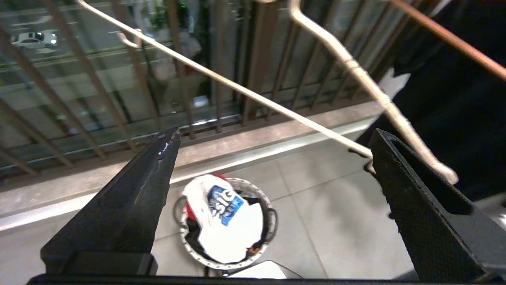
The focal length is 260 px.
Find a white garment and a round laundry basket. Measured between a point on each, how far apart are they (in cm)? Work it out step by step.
White garment: at (229, 219), depth ≈ 100.5 cm
Round laundry basket: at (243, 186), depth ≈ 118.8 cm
Difference in the image plane ≈ 10.9 cm
Depth difference = 118.8 − 100.5 = 18.3 cm
Distance = √(difference in the image plane² + depth difference²) = √(10.9² + 18.3²) = 21.3 cm
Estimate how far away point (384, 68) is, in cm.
132.9
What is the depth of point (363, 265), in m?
1.37
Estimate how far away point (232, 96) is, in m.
1.15
